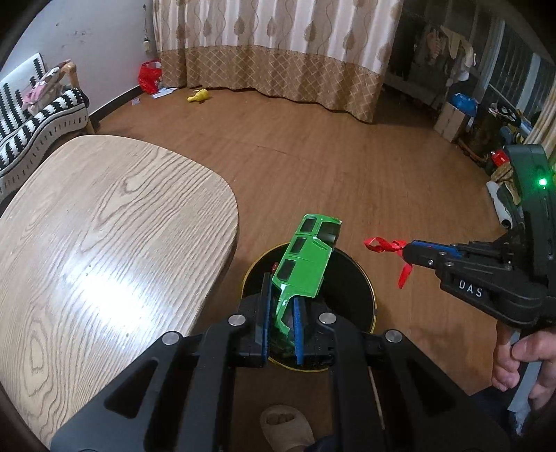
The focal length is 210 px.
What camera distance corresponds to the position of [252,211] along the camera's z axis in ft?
2.502

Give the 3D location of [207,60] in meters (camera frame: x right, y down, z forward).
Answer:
(-0.586, -1.365, 1.300)

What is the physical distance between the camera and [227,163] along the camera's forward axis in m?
0.914

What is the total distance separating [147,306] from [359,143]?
131.0 centimetres

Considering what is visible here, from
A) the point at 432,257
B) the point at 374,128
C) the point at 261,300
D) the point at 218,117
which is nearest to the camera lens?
the point at 261,300

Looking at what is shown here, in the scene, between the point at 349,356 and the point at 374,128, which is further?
the point at 374,128

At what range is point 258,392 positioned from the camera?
1.379 feet

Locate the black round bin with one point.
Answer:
[361, 278]

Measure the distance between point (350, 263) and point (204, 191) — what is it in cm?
30.3

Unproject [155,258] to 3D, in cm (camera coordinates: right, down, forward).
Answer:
(-10.6, 2.8, 16.0)

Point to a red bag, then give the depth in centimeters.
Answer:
(150,76), 138.1 centimeters

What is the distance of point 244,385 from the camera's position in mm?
430

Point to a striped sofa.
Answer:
(38, 114)

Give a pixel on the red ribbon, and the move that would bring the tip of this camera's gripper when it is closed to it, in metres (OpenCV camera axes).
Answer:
[382,245], offset (0.105, -0.015, 0.067)

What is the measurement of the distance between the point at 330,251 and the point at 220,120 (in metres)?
1.296

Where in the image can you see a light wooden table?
(104,236)

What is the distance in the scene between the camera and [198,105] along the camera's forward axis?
129.8cm

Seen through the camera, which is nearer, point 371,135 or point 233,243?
point 233,243

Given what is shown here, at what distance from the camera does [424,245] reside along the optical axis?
6.52 inches

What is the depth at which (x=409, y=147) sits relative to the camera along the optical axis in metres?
1.261

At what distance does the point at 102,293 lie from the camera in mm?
131

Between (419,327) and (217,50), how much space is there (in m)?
2.101

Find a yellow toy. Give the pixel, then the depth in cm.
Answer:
(198, 96), 130.7 cm
